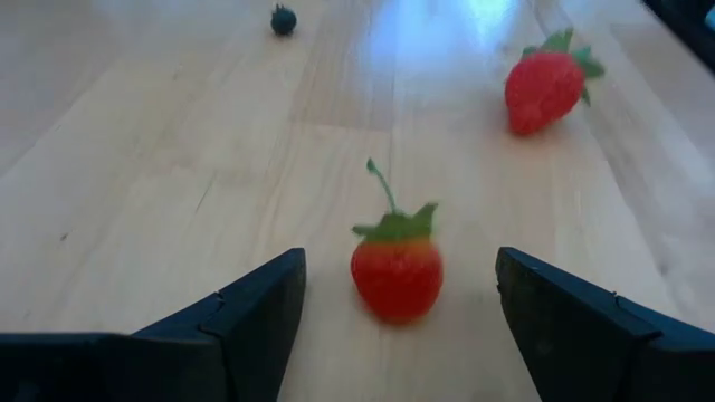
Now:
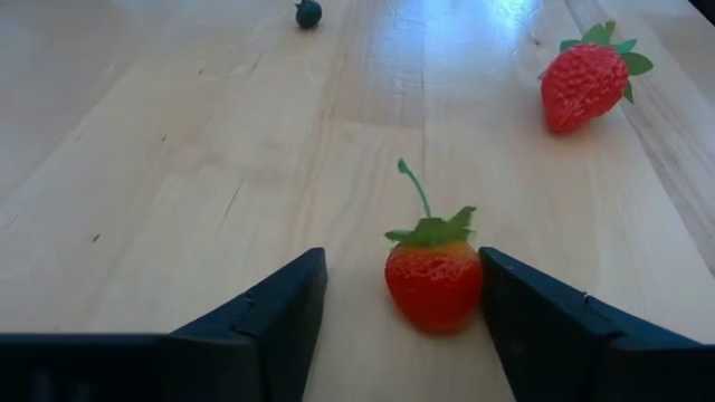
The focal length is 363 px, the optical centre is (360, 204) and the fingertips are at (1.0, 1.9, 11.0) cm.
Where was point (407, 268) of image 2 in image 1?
[372, 262]
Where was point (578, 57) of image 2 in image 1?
[535, 63]
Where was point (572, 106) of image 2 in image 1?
[532, 109]
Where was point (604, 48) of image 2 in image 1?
[560, 55]
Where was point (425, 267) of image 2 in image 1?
[389, 260]
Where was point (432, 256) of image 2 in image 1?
[397, 250]
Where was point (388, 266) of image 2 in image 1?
[354, 260]
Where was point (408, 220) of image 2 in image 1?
[374, 217]
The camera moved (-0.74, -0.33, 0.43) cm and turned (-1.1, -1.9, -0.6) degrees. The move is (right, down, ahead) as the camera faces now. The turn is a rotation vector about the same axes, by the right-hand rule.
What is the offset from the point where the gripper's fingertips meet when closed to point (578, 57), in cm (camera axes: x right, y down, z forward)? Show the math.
Same point in image 1: (535, 63)
Lens distortion: small
With the camera's turn undone = (535, 63) rotated by (1.1, 1.9, 0.6) degrees = (553, 54)
Disparity in x = 553 − 578 = -25 px
Pixels from centre = 553 − 360 = 193 px
Depth = (focal length × move right − pixels from centre × move ahead) ÷ disparity = (363 × (-0.74) − 193 × 0.43) ÷ (-25) = (-268.62 − 82.99) ÷ (-25) = -351.61 ÷ (-25) = 14.1 cm
Right of the camera ≈ 8.6 cm
Down from the camera ≈ -5.8 cm
From the fingertips = (right, down, depth) − fingertips = (8.6, -5.8, 14.1) − (1.0, 1.9, 11.0) = (7.6, -7.7, 3.1) cm
Would closing now pinch that exact spot? no
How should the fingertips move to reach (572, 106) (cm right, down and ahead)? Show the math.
Same point in image 1: (532, 109)
Lens distortion: small
With the camera's turn undone = (532, 109) rotated by (1.1, 1.9, 0.6) degrees = (549, 102)
Disparity in x = 549 − 572 = -23 px
Pixels from centre = 549 − 360 = 189 px
Depth = (focal length × move right − pixels from centre × move ahead) ÷ disparity = (363 × (-0.74) − 189 × 0.43) ÷ (-23) = (-268.62 − 81.27) ÷ (-23) = -349.89 ÷ (-23) = 15.2 cm
Right of the camera ≈ 9.0 cm
Down from the camera ≈ -4.2 cm
From the fingertips = (right, down, depth) − fingertips = (9.0, -4.2, 15.2) − (1.0, 1.9, 11.0) = (8.0, -6.1, 4.2) cm
Would closing now pinch that exact spot? no
